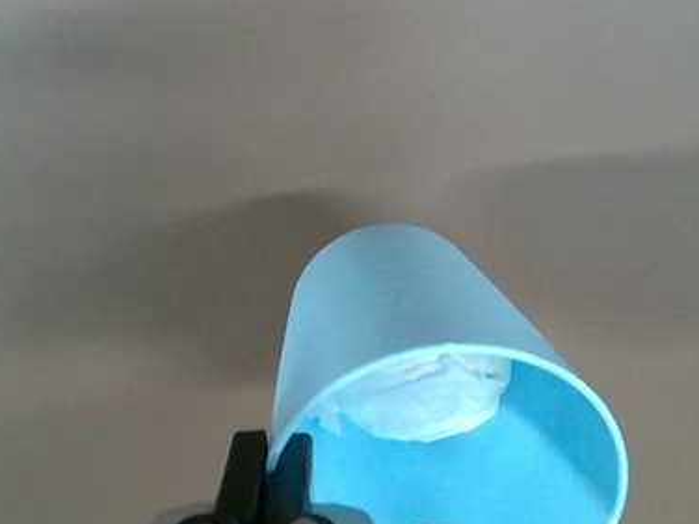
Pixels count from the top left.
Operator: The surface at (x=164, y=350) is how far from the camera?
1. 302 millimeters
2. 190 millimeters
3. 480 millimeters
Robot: 1
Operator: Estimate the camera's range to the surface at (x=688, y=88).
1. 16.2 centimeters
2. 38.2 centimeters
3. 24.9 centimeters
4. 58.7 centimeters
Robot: 3
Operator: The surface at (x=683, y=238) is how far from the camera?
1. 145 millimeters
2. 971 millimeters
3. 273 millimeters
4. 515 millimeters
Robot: 3
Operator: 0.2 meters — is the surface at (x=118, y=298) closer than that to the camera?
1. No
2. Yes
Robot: 1
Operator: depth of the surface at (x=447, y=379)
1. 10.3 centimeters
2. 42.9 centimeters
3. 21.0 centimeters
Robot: 3
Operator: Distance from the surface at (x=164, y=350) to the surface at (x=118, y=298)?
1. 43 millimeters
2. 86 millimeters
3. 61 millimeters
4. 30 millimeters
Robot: 4
